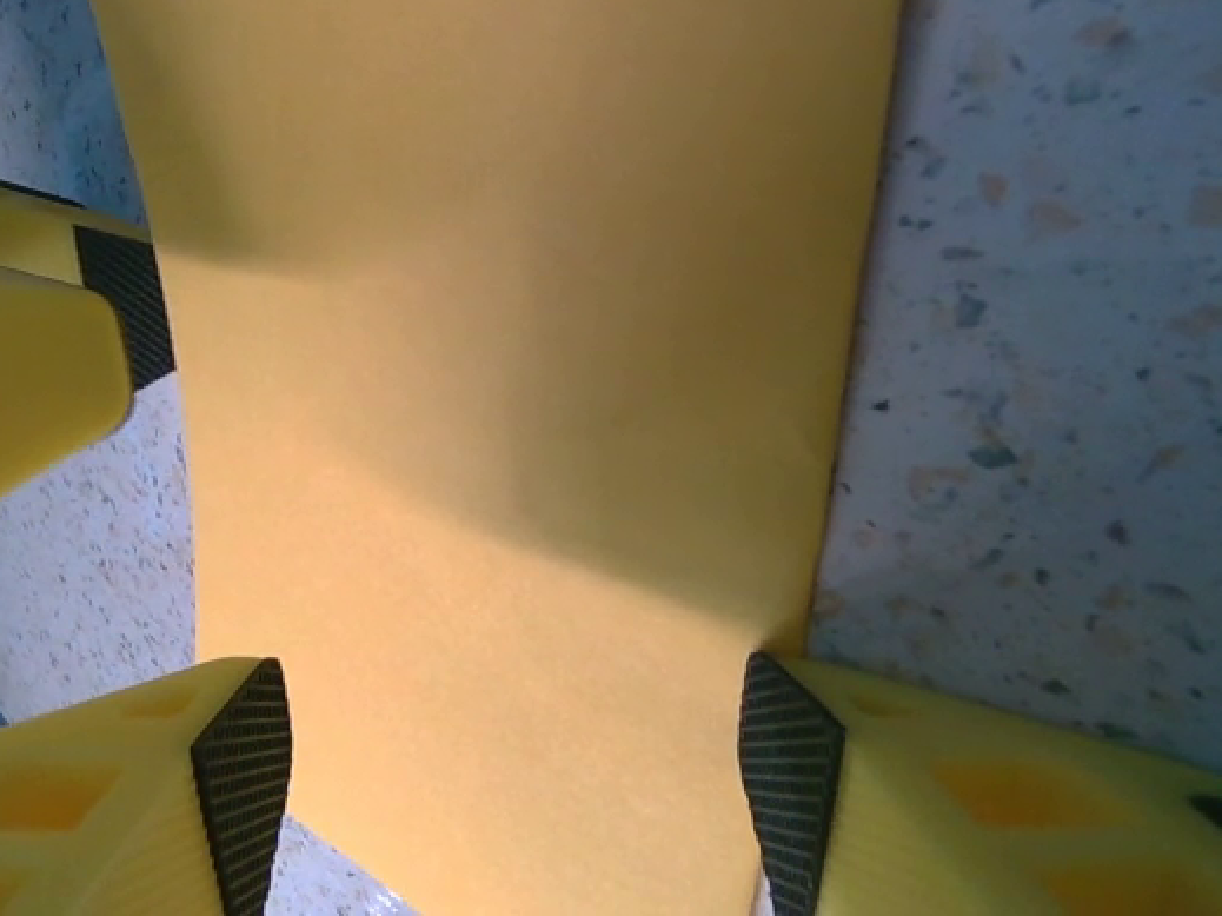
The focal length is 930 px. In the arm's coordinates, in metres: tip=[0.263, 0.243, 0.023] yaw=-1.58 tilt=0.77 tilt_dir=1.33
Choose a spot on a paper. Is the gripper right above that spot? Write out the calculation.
Paper: at (502, 210)
Spot straight below the gripper: (606, 641)
Offset right in the image ≈ -0.012 m
Offset up in the image ≈ 0.047 m
Image right, in the arm's axes = (cos(yaw), sin(yaw)) = (cos(-1.58), sin(-1.58)) = (-0.009, -1.000)
Image up, in the arm's axes = (-sin(yaw), cos(yaw)) = (1.000, -0.009)
Move = offset right × image right + offset up × image up = -0.012 × (-0.009, -1.000) + 0.047 × (1.000, -0.009) = (0.047, 0.012) m
New position = tip + move = (0.263, 0.243) + (0.047, 0.012) = (0.310, 0.255) m
Length of the move = √(0.047² + 0.012²) = 0.049 m
Lined up (within 0.02 m)? 0.049 ≥ 0.02, so no
